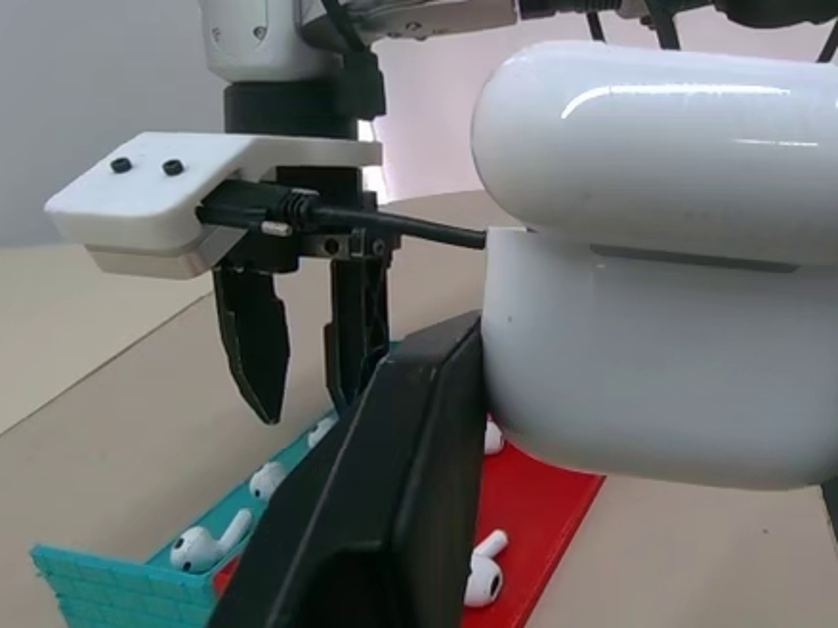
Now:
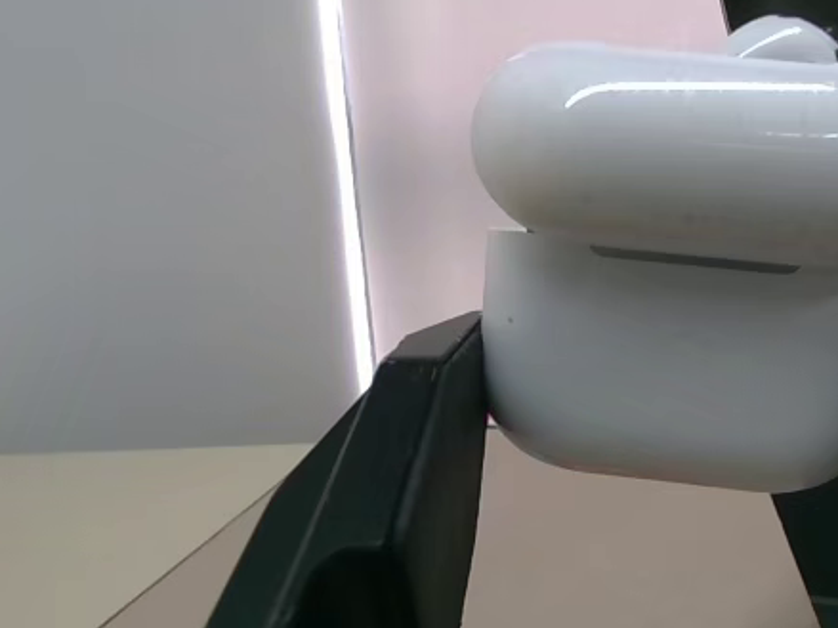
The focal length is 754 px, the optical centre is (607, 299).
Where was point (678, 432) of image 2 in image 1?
moved
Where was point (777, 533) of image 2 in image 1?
hidden
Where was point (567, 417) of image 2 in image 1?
moved
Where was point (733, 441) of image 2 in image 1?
moved
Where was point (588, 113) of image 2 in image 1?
moved
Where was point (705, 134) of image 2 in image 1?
moved
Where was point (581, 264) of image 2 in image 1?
moved
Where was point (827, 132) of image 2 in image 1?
moved
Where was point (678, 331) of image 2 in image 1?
moved
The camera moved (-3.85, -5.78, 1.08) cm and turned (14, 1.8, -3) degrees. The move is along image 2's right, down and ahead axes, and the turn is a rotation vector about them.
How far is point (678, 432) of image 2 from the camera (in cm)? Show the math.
Match in image 1: it moved, so can't triangulate
Depth by eye ≈ 9.1 cm
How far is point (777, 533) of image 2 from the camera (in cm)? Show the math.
Match in image 1: hidden, so can't triangulate
Depth by eye ≈ 45.4 cm
